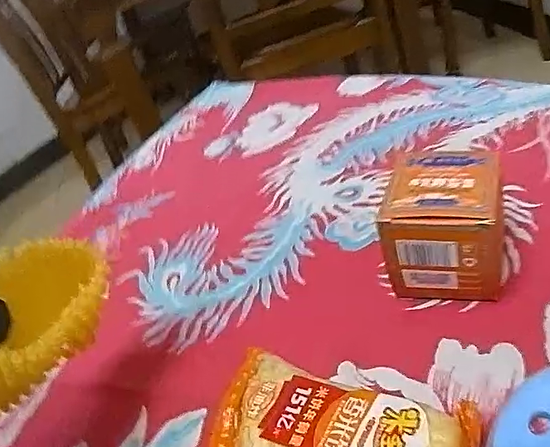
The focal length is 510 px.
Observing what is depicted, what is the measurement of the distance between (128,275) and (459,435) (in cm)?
22.6

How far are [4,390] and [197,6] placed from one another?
0.958 meters

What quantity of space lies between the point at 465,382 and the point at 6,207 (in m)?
2.629

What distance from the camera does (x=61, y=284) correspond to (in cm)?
19.2

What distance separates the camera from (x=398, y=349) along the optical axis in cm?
19.0

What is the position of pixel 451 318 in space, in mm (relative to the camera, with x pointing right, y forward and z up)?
(70, 192, -37)

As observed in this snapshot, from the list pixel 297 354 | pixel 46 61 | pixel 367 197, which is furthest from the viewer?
pixel 46 61

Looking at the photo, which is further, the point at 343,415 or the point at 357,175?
the point at 357,175

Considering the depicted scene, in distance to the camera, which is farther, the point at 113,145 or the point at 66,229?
the point at 113,145

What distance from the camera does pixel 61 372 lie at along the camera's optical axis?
26.1cm

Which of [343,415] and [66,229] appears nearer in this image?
[343,415]

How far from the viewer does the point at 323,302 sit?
225mm

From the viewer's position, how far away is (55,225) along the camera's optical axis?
1.881 m

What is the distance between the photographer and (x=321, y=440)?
0.147m

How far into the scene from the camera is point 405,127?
1.056ft

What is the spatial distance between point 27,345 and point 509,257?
0.203 metres

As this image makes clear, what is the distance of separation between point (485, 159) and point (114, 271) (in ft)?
0.742

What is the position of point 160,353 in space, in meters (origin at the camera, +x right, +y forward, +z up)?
(-0.057, 0.240, -0.059)

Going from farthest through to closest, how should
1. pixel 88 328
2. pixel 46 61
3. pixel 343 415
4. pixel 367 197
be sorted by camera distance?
pixel 46 61
pixel 367 197
pixel 88 328
pixel 343 415

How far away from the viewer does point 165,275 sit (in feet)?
0.942

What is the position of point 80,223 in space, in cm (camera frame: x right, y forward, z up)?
(-15.6, 38.9, 0.8)

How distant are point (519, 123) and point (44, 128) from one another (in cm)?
252.2

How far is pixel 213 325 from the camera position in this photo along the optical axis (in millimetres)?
239
